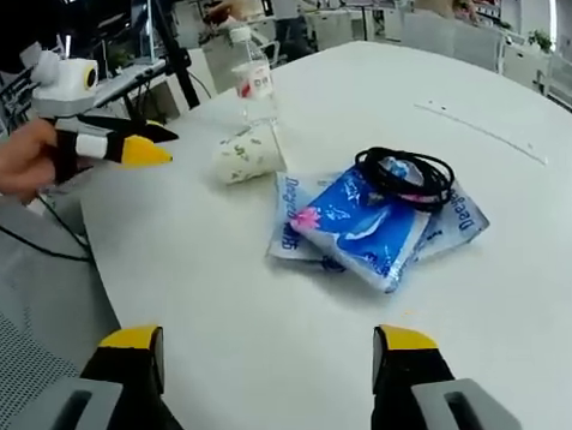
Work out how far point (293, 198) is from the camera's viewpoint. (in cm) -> 26 centimeters
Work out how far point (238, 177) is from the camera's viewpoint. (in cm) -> 30 centimeters
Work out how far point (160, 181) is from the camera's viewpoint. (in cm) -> 36 centimeters
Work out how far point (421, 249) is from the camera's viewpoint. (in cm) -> 20 centimeters
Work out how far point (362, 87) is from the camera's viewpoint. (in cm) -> 49 centimeters
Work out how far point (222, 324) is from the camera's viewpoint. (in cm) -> 19 centimeters
